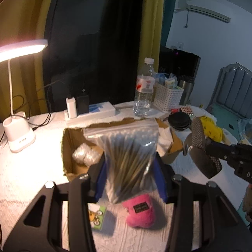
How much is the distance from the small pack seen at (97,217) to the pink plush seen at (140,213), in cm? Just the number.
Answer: 7.2
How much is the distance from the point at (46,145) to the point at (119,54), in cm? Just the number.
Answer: 91.2
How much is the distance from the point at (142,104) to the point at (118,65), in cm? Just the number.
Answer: 68.0
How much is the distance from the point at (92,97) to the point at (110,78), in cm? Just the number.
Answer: 22.3
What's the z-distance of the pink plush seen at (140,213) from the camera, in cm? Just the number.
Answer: 16.1
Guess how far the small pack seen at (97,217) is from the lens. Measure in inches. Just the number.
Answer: 5.9
